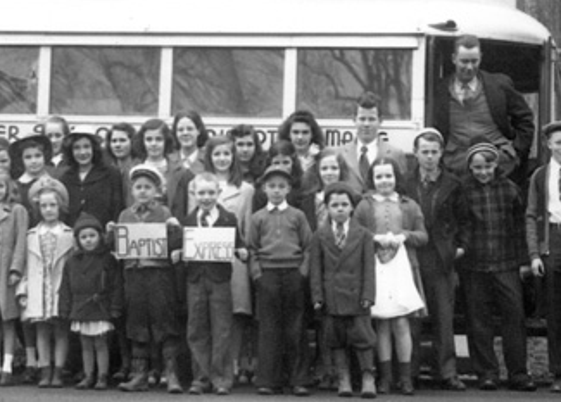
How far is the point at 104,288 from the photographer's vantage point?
48.2ft

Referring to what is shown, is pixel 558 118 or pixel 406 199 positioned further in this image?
pixel 558 118

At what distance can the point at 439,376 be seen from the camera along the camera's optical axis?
1504 cm

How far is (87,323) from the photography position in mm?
14671

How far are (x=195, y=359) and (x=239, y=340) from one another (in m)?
0.58

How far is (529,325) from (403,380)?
171 centimetres

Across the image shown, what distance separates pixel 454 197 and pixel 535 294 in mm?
1015

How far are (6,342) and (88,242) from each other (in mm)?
1058

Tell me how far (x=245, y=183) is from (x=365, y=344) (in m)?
1.69

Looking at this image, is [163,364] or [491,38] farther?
[491,38]

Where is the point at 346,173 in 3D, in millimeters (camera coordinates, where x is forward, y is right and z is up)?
(15677, 500, 212)

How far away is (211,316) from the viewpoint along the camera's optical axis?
47.9ft

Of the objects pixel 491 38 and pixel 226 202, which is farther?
pixel 491 38

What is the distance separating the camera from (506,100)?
1674 cm

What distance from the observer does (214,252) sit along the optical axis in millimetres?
14535

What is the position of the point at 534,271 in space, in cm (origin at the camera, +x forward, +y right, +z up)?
(1498, 183, -51)

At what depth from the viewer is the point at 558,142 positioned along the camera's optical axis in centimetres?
1503

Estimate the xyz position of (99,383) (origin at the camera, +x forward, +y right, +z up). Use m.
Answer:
(14.68, -1.30, -1.31)

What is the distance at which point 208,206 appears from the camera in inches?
577

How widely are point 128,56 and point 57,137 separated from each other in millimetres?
3581

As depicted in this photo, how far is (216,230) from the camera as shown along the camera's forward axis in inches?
573
